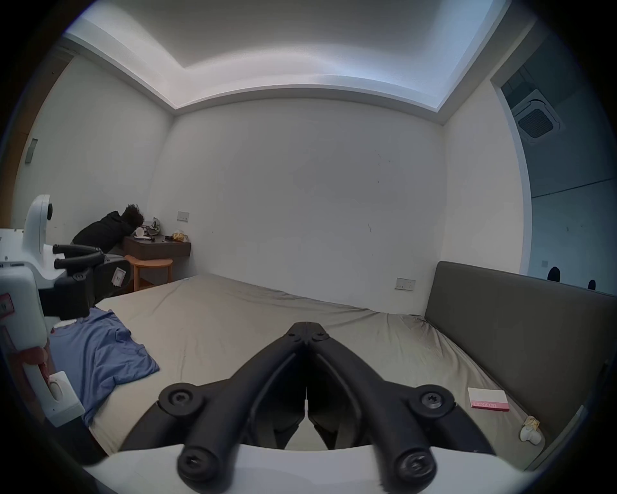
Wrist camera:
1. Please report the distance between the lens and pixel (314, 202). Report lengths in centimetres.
142.7 centimetres.
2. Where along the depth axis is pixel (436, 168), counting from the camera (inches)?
50.5 inches.
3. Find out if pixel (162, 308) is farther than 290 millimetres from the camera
Yes.
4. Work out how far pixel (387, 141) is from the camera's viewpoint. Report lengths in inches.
52.7 inches.
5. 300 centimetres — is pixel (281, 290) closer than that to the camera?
Yes.
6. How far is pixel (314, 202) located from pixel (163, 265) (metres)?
1.295 metres.
